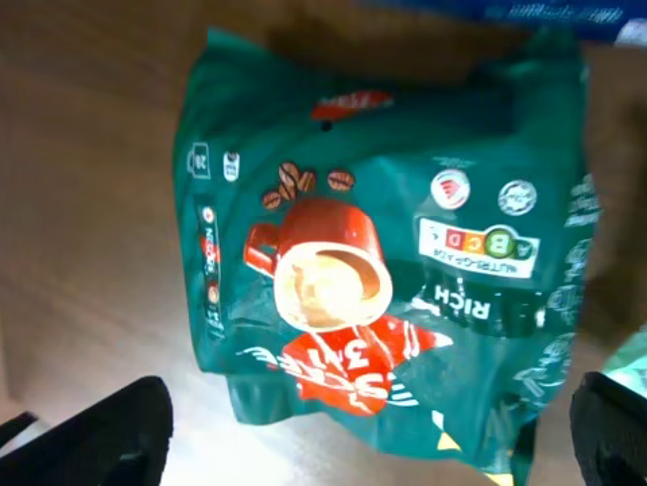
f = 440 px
gripper advance to level with the green coffee bag at pixel 380,257: 9 cm
